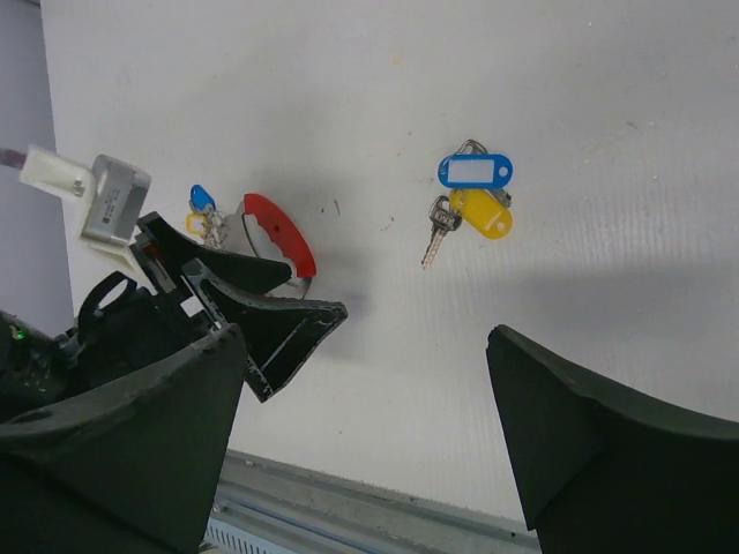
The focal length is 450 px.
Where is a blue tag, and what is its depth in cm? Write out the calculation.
Position in the image: (489, 172)
Opposite edges: (438, 171), (513, 171)
Size in the image = 513 - 438 = 75 px
Actual size ≈ 4.9 cm
Depth = focal length × actual size / size in the image = 450 × 4.9 / 75 = 29.4 cm
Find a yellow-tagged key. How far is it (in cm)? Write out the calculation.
Position in the image: (476, 204)
Opposite edges: (457, 189), (507, 232)
Size in the image = √((507 - 457)² + (232 - 189)²) = 66 px
Actual size ≈ 4.4 cm
Depth = focal length × actual size / size in the image = 450 × 4.4 / 66 = 30.0 cm
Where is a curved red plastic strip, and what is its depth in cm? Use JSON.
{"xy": [273, 219], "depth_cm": 41.5}
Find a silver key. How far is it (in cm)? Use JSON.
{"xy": [445, 219], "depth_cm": 31.0}
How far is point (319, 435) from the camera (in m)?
0.402
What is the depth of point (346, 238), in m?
0.368
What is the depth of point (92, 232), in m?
0.234
